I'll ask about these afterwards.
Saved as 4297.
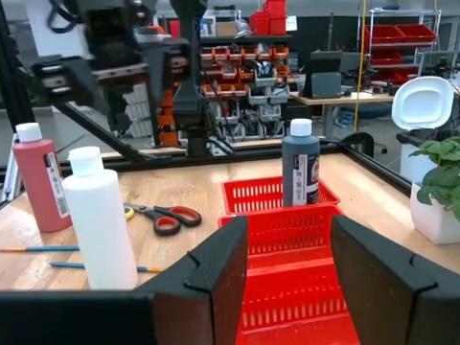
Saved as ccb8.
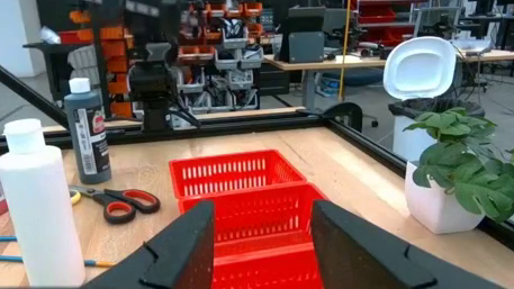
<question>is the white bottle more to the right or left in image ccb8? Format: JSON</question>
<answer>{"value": "left"}</answer>
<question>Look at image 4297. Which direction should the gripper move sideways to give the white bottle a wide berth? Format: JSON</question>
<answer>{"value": "right"}</answer>
